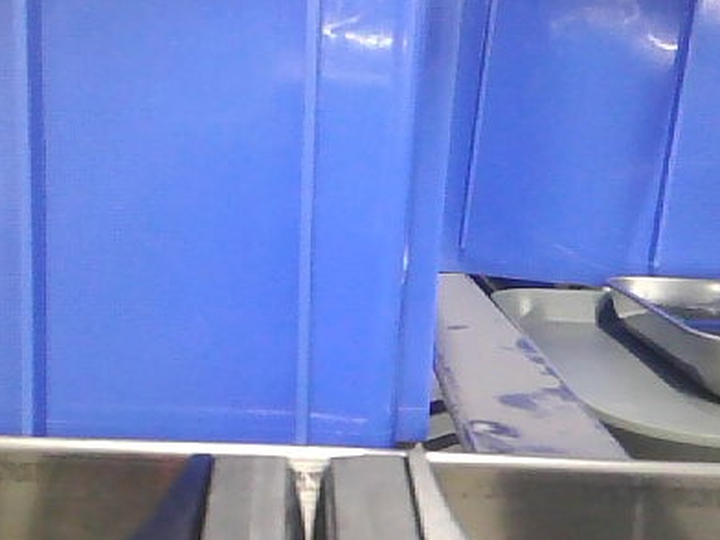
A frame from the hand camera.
The distance from the camera to pixel (382, 289) is 25.6 centimeters.
Straight-line distance, pixel (11, 123) to pixel (427, 324): 12.9 centimeters.
Pixel (296, 89) lies at a distance from pixel (373, 195) of about 3.5 centimeters.
Looking through the camera, pixel (625, 107) is about 49.1 centimeters away.
